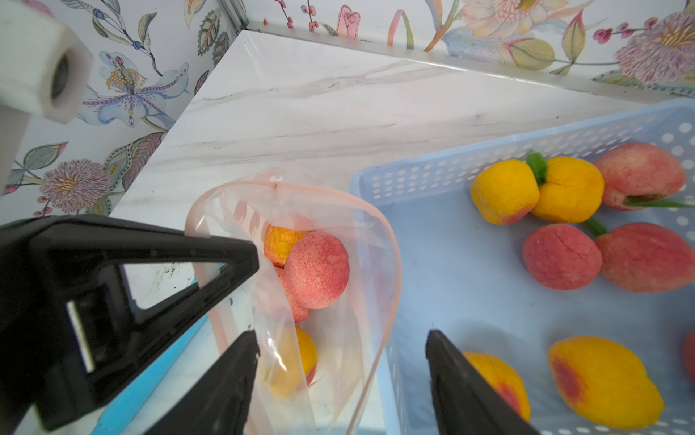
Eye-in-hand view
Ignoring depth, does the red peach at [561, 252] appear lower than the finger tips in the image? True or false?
false
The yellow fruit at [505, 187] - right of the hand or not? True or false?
true
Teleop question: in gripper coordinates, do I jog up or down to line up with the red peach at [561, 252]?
down
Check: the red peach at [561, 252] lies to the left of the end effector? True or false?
false
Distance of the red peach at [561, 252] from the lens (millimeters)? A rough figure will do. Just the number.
225
